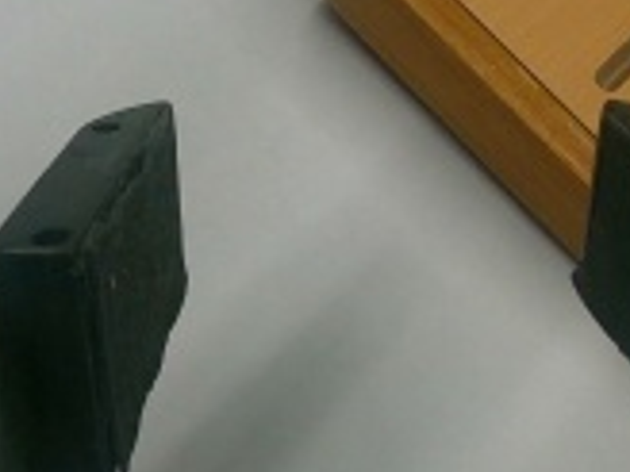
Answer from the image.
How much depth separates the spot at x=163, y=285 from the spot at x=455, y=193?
~7.0 cm
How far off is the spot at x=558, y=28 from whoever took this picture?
~16.1 cm
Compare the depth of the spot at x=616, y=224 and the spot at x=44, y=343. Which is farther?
The spot at x=616, y=224
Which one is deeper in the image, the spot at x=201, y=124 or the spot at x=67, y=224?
The spot at x=201, y=124
